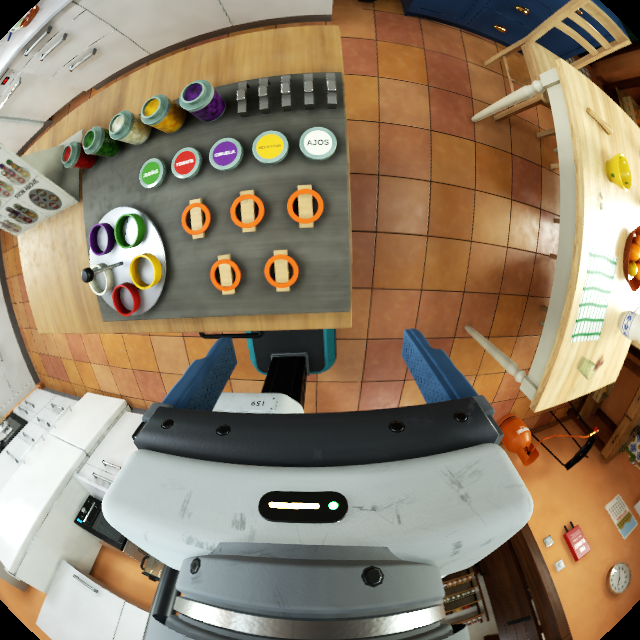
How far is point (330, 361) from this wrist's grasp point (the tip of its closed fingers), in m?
1.116

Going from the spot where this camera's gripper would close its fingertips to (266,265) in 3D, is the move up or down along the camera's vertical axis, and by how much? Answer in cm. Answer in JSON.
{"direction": "up", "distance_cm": 10.8}

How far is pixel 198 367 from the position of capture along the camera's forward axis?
0.407 ft

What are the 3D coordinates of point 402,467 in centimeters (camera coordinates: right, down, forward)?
(2.0, 3.5, 5.2)

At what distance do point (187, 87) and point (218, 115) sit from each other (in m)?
0.082

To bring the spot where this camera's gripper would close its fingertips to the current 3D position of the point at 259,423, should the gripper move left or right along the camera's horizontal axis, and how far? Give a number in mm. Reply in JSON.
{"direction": "left", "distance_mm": 17}

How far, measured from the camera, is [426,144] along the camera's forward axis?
41.68 inches

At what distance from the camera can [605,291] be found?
0.543 meters

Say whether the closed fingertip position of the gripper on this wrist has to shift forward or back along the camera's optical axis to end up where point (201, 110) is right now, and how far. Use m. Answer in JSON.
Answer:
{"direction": "forward", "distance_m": 0.107}

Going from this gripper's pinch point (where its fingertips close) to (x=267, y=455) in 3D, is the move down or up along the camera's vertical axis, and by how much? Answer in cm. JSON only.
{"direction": "down", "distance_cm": 1.8}

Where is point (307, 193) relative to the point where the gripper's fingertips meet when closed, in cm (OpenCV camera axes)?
(-1.8, -21.5, 20.4)

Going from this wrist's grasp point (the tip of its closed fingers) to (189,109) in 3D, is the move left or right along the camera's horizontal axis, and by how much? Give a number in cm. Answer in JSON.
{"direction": "left", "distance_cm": 19.5}

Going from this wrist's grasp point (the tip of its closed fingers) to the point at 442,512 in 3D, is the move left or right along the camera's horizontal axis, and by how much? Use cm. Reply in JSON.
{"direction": "right", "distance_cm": 2.7}

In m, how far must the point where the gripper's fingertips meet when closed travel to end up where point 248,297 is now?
0.313

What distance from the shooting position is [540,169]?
40.47 inches

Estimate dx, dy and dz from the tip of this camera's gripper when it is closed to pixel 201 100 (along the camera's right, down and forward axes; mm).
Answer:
(-175, -345, 90)

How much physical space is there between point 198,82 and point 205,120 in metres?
0.081

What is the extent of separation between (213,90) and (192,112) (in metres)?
0.048

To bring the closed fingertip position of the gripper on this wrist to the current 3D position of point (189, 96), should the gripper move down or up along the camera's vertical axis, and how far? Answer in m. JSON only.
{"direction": "up", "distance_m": 0.354}

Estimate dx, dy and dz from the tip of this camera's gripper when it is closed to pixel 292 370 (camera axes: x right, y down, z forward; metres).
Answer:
(-0.117, 0.200, 0.922)
